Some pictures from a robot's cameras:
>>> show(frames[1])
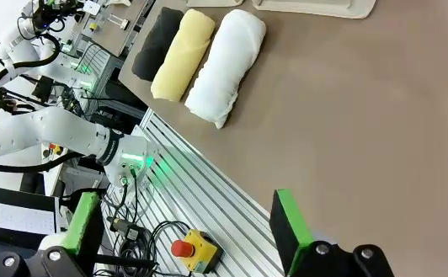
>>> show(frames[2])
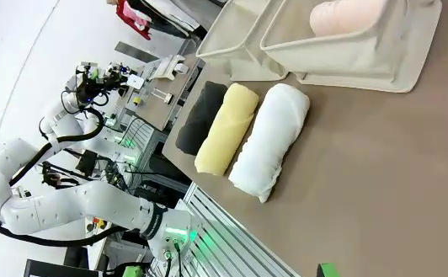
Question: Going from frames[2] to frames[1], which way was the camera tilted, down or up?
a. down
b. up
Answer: a. down

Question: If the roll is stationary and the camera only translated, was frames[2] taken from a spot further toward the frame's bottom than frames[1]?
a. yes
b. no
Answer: b. no

